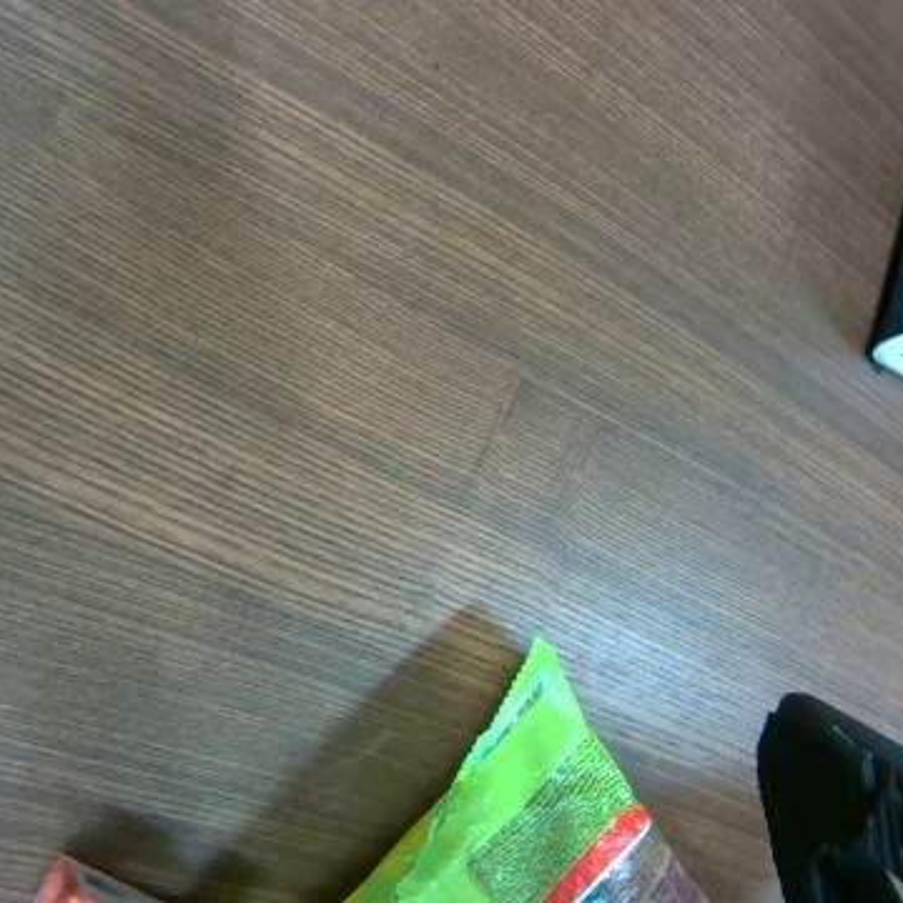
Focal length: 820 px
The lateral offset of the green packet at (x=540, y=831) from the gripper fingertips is six centimetres right.
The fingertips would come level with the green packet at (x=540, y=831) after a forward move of eleven centimetres.
